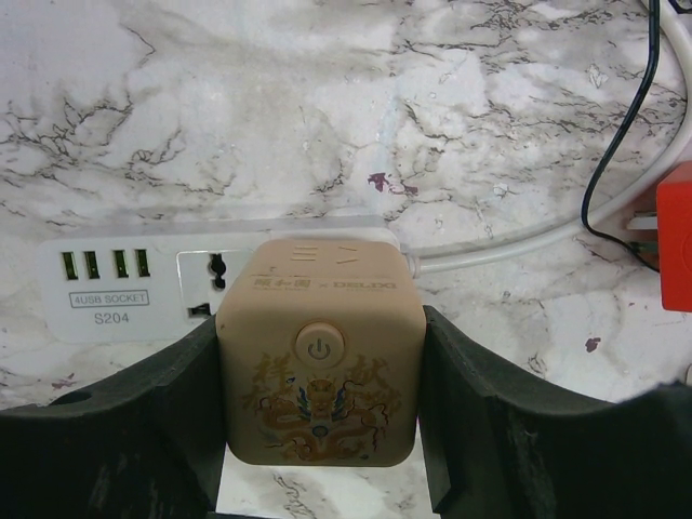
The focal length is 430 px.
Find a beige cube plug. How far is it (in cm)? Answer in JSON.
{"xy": [320, 319], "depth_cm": 11.1}
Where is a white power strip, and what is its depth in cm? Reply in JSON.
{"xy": [145, 281], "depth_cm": 20.3}
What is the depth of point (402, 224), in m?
0.215
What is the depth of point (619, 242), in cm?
21.3
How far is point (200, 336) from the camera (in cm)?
11.3
